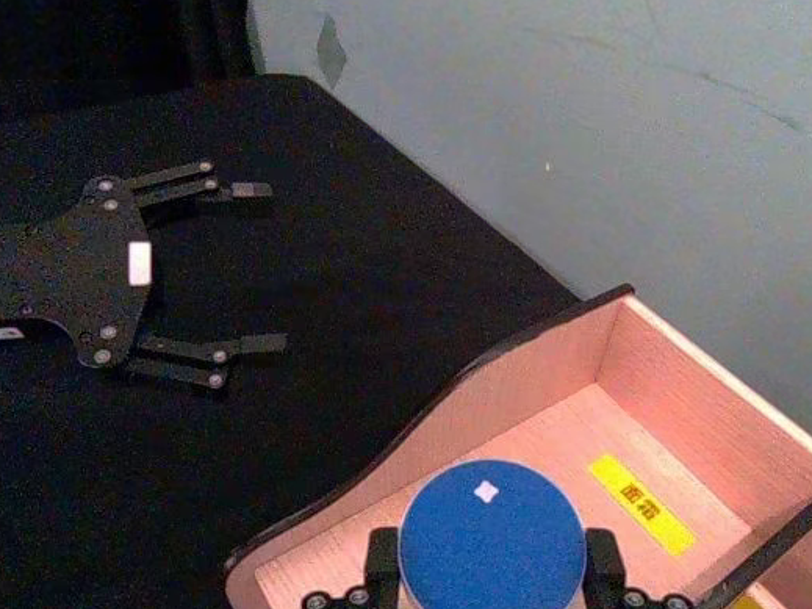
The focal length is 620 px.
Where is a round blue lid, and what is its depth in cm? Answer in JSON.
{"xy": [492, 558], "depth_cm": 15.3}
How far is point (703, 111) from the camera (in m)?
0.328
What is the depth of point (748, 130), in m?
0.311
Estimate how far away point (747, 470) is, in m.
0.236
